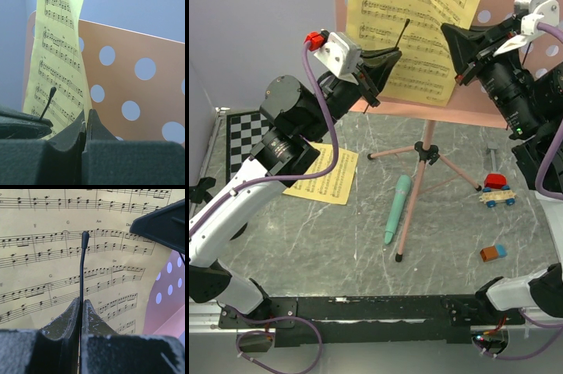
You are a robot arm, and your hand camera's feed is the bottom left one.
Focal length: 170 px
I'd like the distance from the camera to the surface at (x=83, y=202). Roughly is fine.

Maybe 6 inches.

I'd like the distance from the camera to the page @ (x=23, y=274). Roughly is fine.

Maybe 5 inches.

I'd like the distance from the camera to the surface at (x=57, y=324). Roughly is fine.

Maybe 3 inches.

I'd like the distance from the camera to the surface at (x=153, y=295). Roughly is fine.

Maybe 11 inches.

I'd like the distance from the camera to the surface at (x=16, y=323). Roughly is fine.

Maybe 6 inches.

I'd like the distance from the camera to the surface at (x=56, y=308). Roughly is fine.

Maybe 6 inches.

